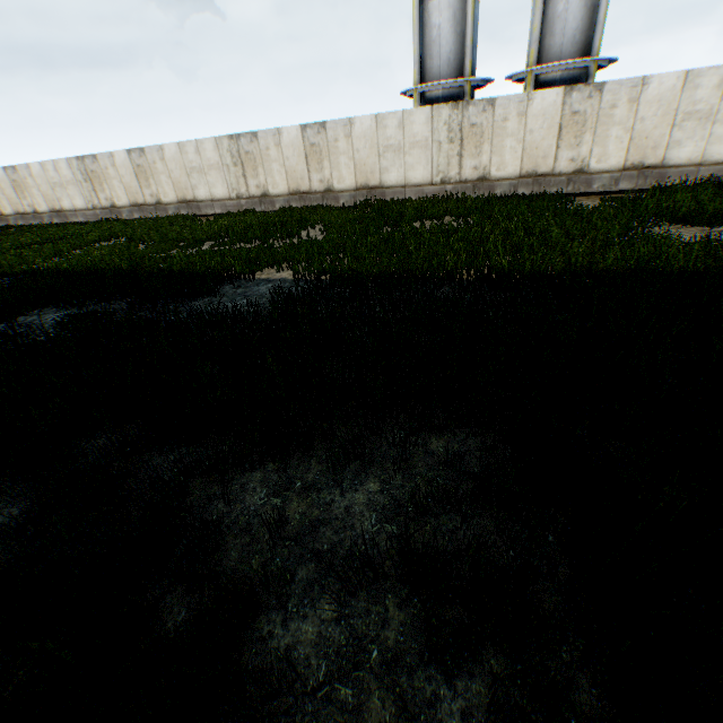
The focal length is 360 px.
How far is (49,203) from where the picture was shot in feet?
79.6

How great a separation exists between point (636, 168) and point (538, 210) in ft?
21.0

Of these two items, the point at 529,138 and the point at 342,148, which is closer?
the point at 529,138

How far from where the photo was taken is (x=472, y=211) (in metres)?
13.2

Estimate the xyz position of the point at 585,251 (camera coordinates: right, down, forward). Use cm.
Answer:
(438, -215, 705)

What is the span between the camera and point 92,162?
2153 cm

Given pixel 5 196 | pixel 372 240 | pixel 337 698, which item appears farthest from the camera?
pixel 5 196

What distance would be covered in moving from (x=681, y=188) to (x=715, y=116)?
336 centimetres

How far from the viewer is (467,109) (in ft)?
48.1

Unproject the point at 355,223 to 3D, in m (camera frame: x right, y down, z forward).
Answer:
(-0.23, -5.17, 13.50)

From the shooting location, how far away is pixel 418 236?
9992 mm

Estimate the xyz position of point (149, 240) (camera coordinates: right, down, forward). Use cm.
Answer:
(-813, -466, 1388)

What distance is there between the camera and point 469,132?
1502cm

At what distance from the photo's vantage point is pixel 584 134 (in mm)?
13922

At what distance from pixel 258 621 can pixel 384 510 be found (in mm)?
1129

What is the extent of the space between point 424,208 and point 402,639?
13.3 m

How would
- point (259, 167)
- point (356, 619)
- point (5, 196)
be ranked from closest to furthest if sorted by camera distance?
1. point (356, 619)
2. point (259, 167)
3. point (5, 196)

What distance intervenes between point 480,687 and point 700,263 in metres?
7.19

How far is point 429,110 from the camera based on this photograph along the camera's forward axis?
1506 cm

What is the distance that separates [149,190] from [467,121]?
18.0 meters

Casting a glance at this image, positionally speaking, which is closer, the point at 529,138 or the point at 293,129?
the point at 529,138

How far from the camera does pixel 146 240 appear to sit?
14.5 metres

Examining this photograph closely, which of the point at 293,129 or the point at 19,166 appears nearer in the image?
the point at 293,129
